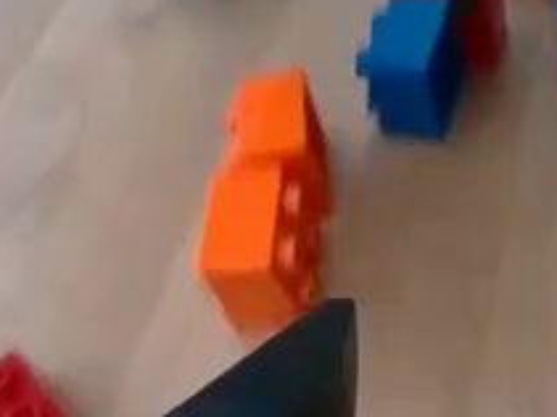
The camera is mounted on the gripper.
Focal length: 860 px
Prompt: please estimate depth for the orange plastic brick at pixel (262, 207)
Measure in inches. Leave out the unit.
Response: 8.7

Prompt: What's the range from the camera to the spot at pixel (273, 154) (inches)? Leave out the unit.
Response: 9.0

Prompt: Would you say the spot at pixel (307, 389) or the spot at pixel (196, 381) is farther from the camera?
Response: spot at pixel (196, 381)

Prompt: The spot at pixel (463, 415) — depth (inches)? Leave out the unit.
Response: 8.0

